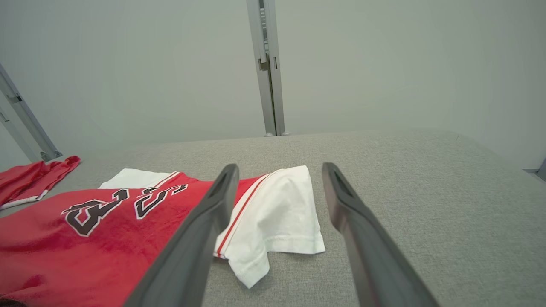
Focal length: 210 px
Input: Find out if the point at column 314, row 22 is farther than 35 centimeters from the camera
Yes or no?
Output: yes
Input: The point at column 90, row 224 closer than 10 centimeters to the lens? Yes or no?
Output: no
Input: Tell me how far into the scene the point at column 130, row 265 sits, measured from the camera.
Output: 22.7 centimeters
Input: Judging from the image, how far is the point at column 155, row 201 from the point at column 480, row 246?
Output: 36.4 centimeters
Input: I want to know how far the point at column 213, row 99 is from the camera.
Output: 75.5 centimeters
